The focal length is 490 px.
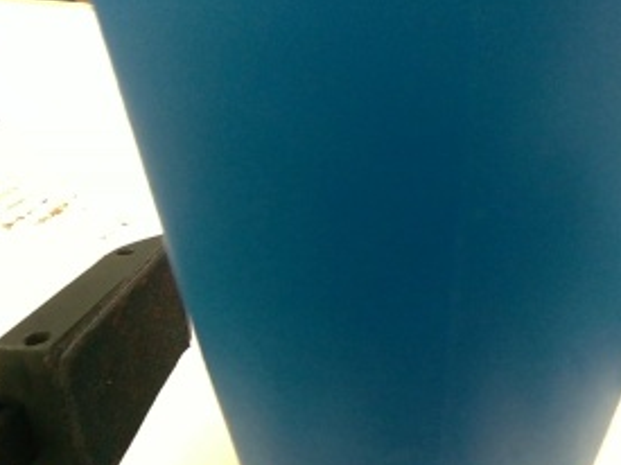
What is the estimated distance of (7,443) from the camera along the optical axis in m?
0.059

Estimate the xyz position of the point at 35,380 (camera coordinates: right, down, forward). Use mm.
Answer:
(-32, 17, 61)

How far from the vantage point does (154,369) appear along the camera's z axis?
0.083 meters

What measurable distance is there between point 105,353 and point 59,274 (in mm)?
131

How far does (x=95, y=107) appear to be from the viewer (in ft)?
0.999

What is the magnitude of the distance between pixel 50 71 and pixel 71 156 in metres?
0.150

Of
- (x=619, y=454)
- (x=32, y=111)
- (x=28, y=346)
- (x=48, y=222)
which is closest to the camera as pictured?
(x=28, y=346)

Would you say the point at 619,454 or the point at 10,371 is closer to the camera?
the point at 10,371

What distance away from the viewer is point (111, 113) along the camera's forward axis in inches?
11.61

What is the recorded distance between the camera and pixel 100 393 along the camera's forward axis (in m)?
0.068

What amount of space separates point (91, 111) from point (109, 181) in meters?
0.090

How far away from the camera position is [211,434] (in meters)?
0.129

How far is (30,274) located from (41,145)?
11.0cm

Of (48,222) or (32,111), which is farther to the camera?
(32,111)

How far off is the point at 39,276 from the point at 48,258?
1.0 cm

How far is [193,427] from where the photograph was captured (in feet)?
0.429

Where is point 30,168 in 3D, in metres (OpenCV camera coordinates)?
(-0.135, -0.031, 0.250)

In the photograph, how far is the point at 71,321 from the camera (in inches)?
2.61

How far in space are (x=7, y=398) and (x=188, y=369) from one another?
8.4 cm

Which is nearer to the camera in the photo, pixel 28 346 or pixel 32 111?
pixel 28 346

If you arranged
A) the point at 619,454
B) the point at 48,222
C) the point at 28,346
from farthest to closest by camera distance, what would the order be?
the point at 48,222
the point at 619,454
the point at 28,346

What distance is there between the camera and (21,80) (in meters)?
0.352

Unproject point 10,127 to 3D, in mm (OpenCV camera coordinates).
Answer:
(-168, -59, 291)
